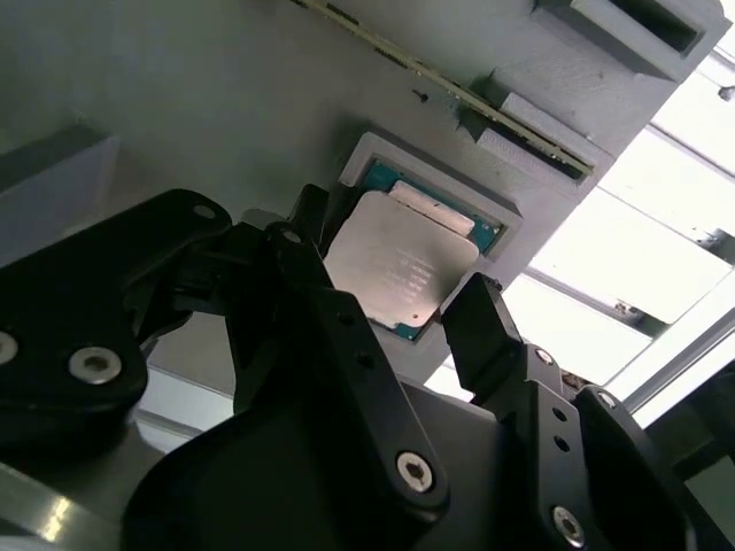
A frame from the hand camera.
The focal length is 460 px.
Query: What is the distance between the camera and the cpu at 395,270? (Unit: centimetres) Tell me briefly.
Result: About 14.9cm.
Query: From the camera's point of view, which is nearer: the spot at pixel 319,344 or the spot at pixel 61,225? Tell me briefly.
Result: The spot at pixel 319,344, by the look of it.
Query: Quick sanity check: the spot at pixel 44,114 more than 9cm out from the camera? (Y/N)
Result: Y
Query: What distance separates the spot at pixel 177,39 from the camera? (Unit: centimetres) Tell me briefly.
Result: The spot at pixel 177,39 sits about 13.0cm away.
Query: How far away from the viewer does the spot at pixel 587,227 sit? (Unit: centimetres) Tell me briefly.
Result: Roughly 16.2cm.
Query: how far apart the cpu at 395,270 and the spot at pixel 44,114
(Unit: centimetres) Tell me briefly.
Result: ~12.2cm
Query: Please estimate how far the spot at pixel 177,39 lies from the spot at pixel 319,344. (Unit: centimetres) Tell me briefly.
Result: I get 10.4cm.
